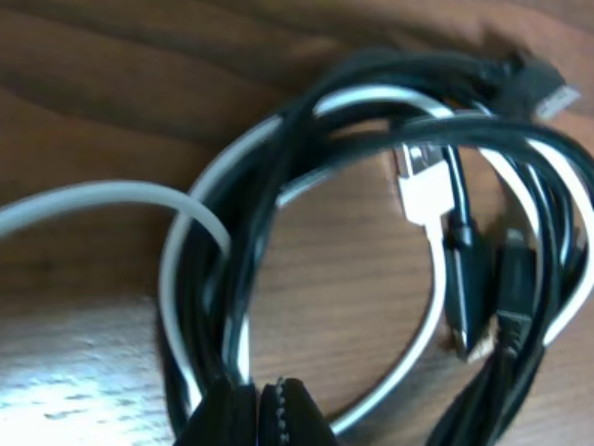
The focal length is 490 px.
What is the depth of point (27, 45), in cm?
9.2
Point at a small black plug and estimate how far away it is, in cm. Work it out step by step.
Pixel: (470, 310)
Edges: (447, 288), (491, 288)
Apparent size = 491 − 447 = 44 px
True size ≈ 1.4 cm
Depth = focal length × true size / apparent size = 490 × 1.4 / 44 = 15.6 cm
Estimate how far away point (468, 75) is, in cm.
12.4
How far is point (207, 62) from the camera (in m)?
0.107
